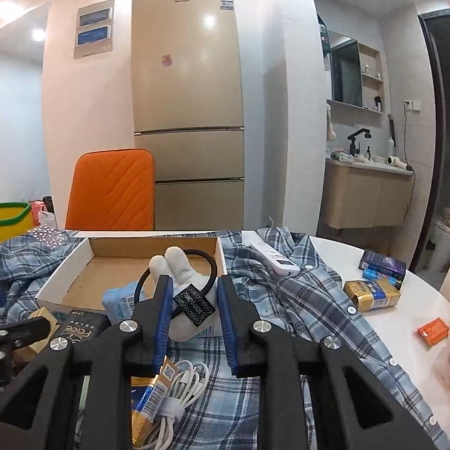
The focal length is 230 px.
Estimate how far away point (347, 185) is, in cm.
114.0
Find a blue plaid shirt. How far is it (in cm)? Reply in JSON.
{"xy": [309, 303], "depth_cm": 24.6}
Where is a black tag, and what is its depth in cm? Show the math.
Position in the image: (193, 303)
Edge pixels: (184, 313), (204, 296)
Apparent span = √((204 - 184)² + (313 - 296)²) = 26 px
Physical span ≈ 1.4 cm
Distance from the camera = focal length · physical span / apparent span = 230 · 1.4 / 26 = 12.4 cm
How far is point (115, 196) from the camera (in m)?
0.704
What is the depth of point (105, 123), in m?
1.479
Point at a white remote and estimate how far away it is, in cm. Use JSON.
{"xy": [275, 262], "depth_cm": 32.6}
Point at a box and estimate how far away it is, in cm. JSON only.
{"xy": [107, 262], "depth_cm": 39.0}
